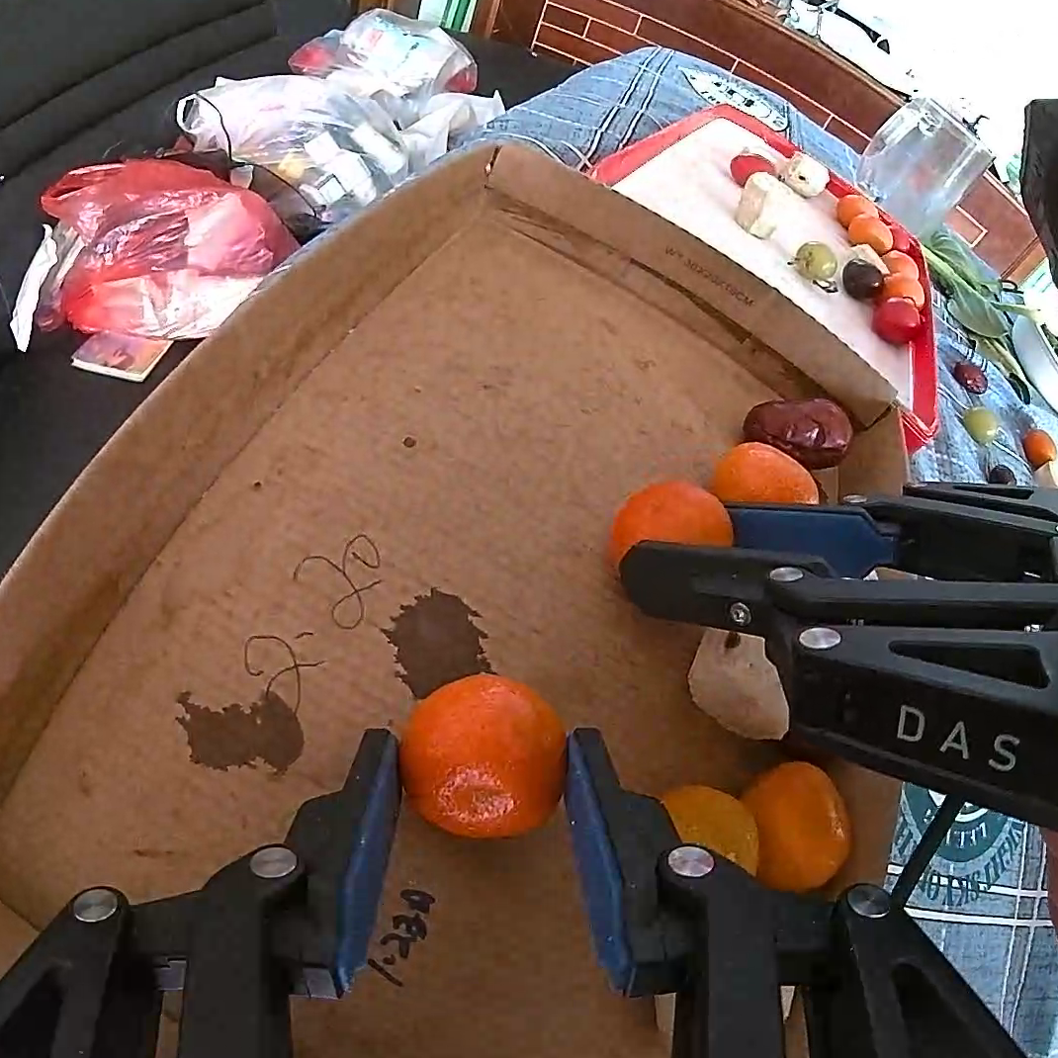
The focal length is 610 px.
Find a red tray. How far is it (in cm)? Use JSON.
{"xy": [628, 155], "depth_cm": 26.1}
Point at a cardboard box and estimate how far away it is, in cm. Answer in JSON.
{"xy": [364, 504], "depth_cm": 15.6}
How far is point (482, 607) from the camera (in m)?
0.154
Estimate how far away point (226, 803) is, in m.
0.119
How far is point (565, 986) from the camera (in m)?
0.122
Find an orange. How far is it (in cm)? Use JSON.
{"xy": [480, 745], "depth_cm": 10.9}
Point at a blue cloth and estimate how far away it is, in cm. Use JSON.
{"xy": [617, 93], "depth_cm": 34.5}
